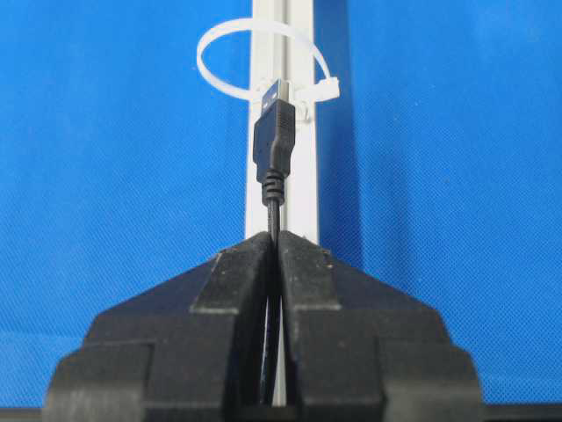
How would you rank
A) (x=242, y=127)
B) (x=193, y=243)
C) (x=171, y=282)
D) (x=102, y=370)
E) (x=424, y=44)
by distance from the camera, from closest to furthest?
1. (x=102, y=370)
2. (x=171, y=282)
3. (x=193, y=243)
4. (x=242, y=127)
5. (x=424, y=44)

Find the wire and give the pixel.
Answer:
[274, 149]

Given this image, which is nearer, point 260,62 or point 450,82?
point 260,62

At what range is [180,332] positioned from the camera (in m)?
0.089

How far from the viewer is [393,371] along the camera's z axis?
0.079 meters

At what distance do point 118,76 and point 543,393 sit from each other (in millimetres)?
239

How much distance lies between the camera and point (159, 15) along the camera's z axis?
11.94 inches

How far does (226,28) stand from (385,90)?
4.57 inches

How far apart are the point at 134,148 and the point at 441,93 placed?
155mm

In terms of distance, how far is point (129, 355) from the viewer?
0.268 ft

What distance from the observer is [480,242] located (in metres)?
0.255

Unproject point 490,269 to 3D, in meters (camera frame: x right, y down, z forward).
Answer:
(0.093, 0.022, 0.249)

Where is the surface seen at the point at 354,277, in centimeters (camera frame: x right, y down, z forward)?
(1.5, 1.2, 11.4)

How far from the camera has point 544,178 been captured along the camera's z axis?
0.271m

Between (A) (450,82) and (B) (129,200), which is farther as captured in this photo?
(A) (450,82)

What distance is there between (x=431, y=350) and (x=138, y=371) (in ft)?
0.136

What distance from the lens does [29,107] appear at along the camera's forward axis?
0.898 ft

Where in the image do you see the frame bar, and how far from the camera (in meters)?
(294, 188), 0.231 meters

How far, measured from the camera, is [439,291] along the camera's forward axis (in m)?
0.243
